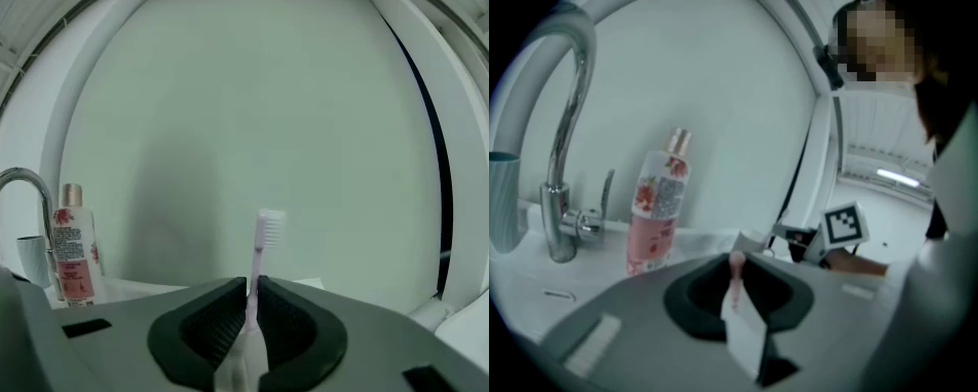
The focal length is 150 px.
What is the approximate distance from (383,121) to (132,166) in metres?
0.70

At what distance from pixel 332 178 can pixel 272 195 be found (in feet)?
0.46

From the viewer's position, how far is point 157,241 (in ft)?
1.00

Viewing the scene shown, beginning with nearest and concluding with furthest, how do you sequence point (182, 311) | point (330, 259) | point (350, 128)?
1. point (182, 311)
2. point (330, 259)
3. point (350, 128)

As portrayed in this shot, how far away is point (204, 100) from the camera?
36.2 cm

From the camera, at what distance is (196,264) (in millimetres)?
291

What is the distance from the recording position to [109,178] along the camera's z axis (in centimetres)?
33.9

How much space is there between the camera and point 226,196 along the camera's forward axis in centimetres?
31.2

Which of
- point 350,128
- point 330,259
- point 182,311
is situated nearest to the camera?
point 182,311

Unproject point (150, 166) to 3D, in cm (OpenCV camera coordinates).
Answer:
(-22.2, -7.1, 33.6)

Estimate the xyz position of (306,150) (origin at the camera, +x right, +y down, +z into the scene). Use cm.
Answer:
(13.6, -10.1, 32.2)

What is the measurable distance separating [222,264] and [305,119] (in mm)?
377

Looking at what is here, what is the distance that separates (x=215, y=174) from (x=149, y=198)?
16.0 centimetres

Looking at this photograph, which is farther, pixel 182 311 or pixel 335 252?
pixel 335 252

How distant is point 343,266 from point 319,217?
122mm

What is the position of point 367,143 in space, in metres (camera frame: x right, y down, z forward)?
(0.310, -0.136, 0.320)

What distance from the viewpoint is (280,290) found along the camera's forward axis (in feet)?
0.27

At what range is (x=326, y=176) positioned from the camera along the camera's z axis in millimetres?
310

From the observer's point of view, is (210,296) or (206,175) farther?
(206,175)

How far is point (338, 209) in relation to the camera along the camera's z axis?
296mm

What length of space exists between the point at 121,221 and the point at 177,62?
51.2 centimetres

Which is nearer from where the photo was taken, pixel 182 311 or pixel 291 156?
pixel 182 311

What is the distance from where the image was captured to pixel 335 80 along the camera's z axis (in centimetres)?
35.9
